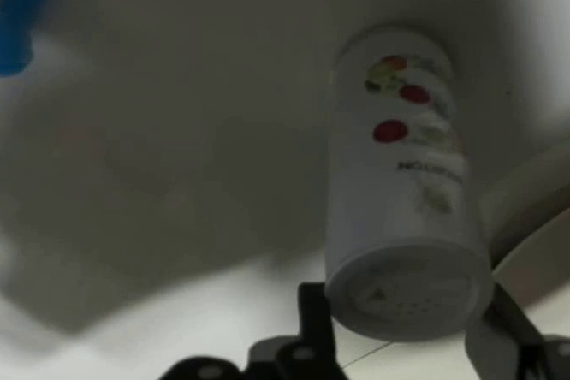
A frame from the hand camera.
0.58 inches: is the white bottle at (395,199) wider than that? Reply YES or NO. YES
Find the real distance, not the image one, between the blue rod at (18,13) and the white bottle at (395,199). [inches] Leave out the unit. 4.9
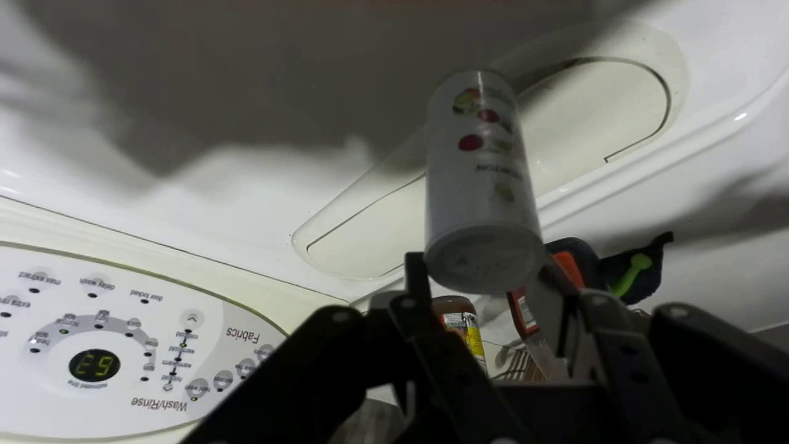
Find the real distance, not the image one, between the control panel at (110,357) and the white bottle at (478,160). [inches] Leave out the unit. 13.5
